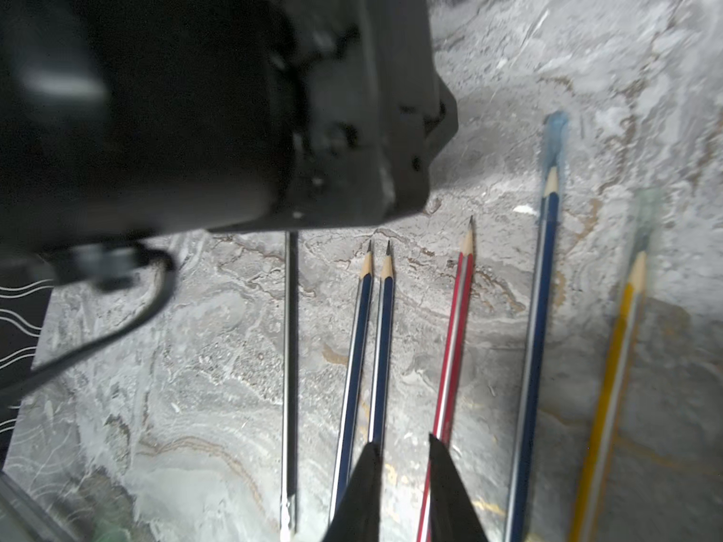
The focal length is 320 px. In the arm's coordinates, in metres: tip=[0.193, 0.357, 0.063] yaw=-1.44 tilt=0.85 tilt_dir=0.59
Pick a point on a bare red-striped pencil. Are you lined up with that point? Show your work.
Bare red-striped pencil: at (454, 336)
Spot straight below the gripper: (462, 435)
Offset right in the picture ≈ -0.001 m
Offset up in the picture ≈ 0.039 m
Picture right, in the arm's axes = (cos(yaw), sin(yaw)) = (cos(-1.44), sin(-1.44)) = (0.130, -0.991)
Picture up, in the arm's axes = (-sin(yaw), cos(yaw)) = (0.991, 0.130)
Move = offset right × picture right + offset up × picture up = -0.001 × (0.130, -0.991) + 0.039 × (0.991, 0.130) = (0.039, 0.006) m
Goal = tip + move = (0.193, 0.357) + (0.039, 0.006) = (0.232, 0.363) m
Distance to move = √(0.039² + 0.006²) = 0.039 m
Lined up (within 0.02 m)? 0.039 ≥ 0.02, so no
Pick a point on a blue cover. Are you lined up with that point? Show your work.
Blue cover: at (554, 139)
Spot straight below the gripper: (462, 435)
Offset right in the picture ≈ 0.050 m
Offset up in the picture ≈ 0.119 m
Picture right, in the arm's axes = (cos(yaw), sin(yaw)) = (cos(-1.44), sin(-1.44)) = (0.130, -0.991)
Picture up, in the arm's axes = (-sin(yaw), cos(yaw)) = (0.991, 0.130)
Move = offset right × picture right + offset up × picture up = 0.050 × (0.130, -0.991) + 0.119 × (0.991, 0.130) = (0.124, -0.034) m
Goal = tip + move = (0.193, 0.357) + (0.124, -0.034) = (0.317, 0.323) m
Distance to move = √(0.124² + (-0.034)²) = 0.129 m
Lined up (within 0.02 m)? 0.129 ≥ 0.02, so no
